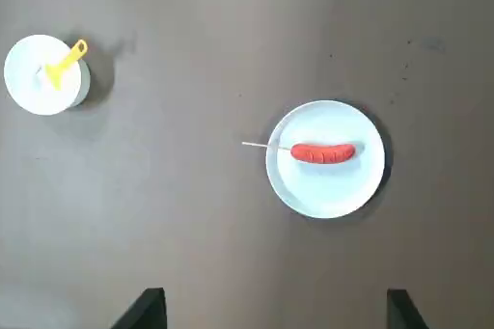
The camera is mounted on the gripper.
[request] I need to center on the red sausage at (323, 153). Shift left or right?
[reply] Looks like right.
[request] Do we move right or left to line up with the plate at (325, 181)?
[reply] Easy: right.
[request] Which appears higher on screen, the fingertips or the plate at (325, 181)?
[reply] In the frame, the plate at (325, 181) appears higher than the fingertips.
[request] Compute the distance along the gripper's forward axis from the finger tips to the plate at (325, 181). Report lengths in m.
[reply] That'd be 0.443 m.
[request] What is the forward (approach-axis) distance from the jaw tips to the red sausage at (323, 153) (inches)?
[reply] Something like 16.5 in.
